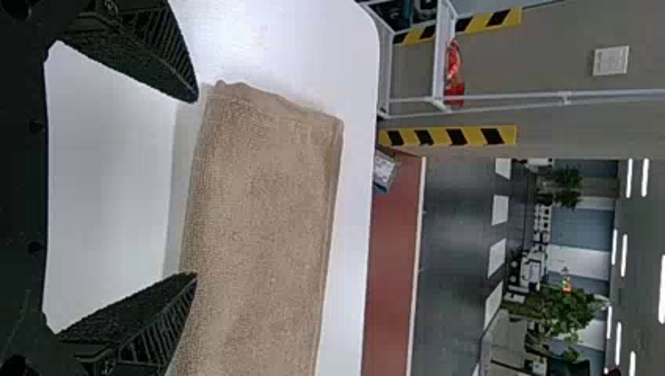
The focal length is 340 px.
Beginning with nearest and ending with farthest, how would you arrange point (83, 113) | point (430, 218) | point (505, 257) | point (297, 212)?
1. point (83, 113)
2. point (297, 212)
3. point (430, 218)
4. point (505, 257)

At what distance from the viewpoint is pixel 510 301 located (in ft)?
25.21

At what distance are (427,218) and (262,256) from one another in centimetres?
316.3

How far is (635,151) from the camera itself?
1789mm

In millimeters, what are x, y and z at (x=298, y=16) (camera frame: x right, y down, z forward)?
(-33, -164, 325)

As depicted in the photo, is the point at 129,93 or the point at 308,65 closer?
the point at 129,93

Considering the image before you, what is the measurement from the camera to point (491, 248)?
6156 millimetres

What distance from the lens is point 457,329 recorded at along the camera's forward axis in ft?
14.59

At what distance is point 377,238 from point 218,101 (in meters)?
2.25

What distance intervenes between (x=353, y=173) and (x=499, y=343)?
777.5cm

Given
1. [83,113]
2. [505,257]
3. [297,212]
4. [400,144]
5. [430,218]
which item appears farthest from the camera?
[505,257]

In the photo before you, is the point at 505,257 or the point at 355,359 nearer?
the point at 355,359

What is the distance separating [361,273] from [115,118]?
334 mm

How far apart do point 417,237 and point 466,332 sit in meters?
2.78

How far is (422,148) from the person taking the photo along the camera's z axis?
2203mm

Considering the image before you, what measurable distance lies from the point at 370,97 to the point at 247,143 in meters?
0.23

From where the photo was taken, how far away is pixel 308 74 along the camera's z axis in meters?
0.34

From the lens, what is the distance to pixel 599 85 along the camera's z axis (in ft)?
5.10

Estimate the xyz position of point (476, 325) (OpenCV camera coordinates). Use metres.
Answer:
(2.296, 2.224, 5.410)

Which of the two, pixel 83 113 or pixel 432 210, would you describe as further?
pixel 432 210

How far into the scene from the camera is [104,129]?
0.647ft

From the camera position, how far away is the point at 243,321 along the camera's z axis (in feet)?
0.89

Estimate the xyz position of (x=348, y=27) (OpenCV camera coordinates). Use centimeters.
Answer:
(1.9, -18.4, 39.1)
